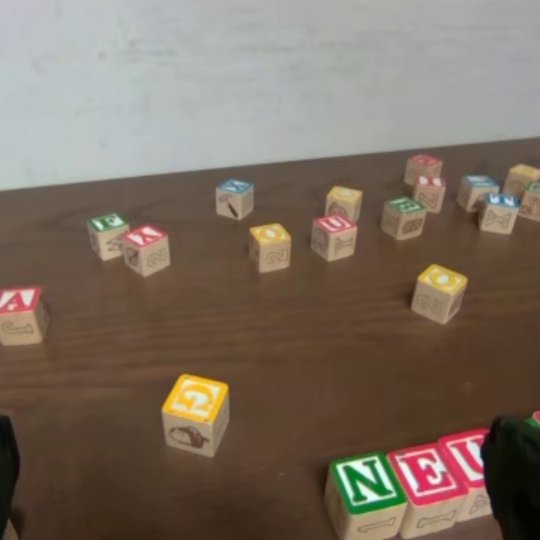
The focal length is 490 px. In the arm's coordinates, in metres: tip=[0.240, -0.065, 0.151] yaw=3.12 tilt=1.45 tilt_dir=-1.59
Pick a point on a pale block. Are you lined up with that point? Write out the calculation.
Pale block: pixel (198, 402)
Spot straight below the gripper: below the picture
Offset right in the picture ≈ -0.024 m
Offset up in the picture ≈ 0.128 m
Picture right, in the arm's axes = (cos(yaw), sin(yaw)) = (cos(3.12), sin(3.12)) = (-1.000, 0.022)
Picture up, in the arm's axes = (-sin(yaw), cos(yaw)) = (-0.022, -1.000)
Move = offset right · picture right + offset up · picture up = -0.024 · (-1.000, 0.022) + 0.128 · (-0.022, -1.000) = (0.021, -0.129) m
Target = tip + move = (0.240, -0.065) + (0.021, -0.129) = (0.261, -0.194) m
Distance to move = √(0.021² + (-0.129)²) = 0.131 m
Lined up (within 0.02 m)? 0.131 ≥ 0.02, so no
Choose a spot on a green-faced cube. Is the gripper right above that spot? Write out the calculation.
Green-faced cube: pixel (108, 227)
Spot straight below the gripper: below the picture
Offset right in the picture ≈ -0.124 m
Offset up in the picture ≈ 0.328 m
Picture right, in the arm's axes = (cos(yaw), sin(yaw)) = (cos(3.12), sin(3.12)) = (-1.000, 0.022)
Picture up, in the arm's axes = (-sin(yaw), cos(yaw)) = (-0.022, -1.000)
Move = offset right · picture right + offset up · picture up = -0.124 · (-1.000, 0.022) + 0.328 · (-0.022, -1.000) = (0.117, -0.331) m
Target = tip + move = (0.240, -0.065) + (0.117, -0.331) = (0.357, -0.396) m
Distance to move = √(0.117² + (-0.331)²) = 0.351 m
Lined up (within 0.02 m)? 0.351 ≥ 0.02, so no
